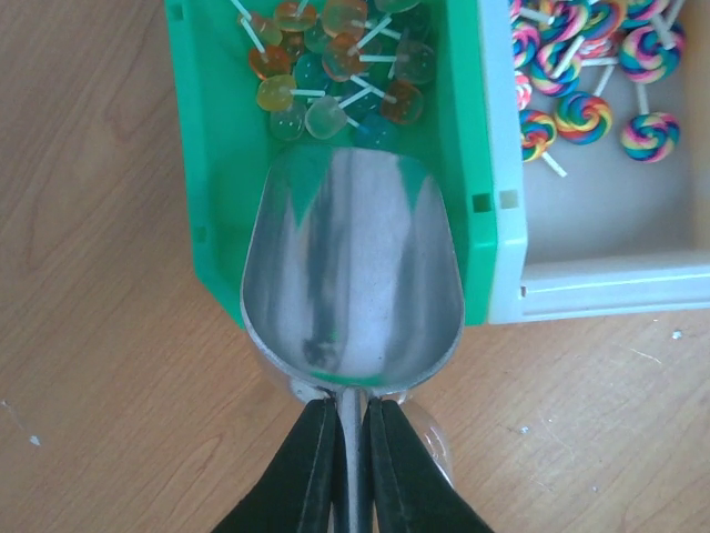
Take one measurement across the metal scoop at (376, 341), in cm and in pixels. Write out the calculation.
Physical span ≈ 5.1 cm
Opposite edges: (248, 330), (453, 349)
Span in pixels = √((453 − 248)² + (349 − 330)²) = 206 px
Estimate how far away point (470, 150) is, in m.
0.161
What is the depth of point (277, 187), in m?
0.139
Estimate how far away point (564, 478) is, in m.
0.241
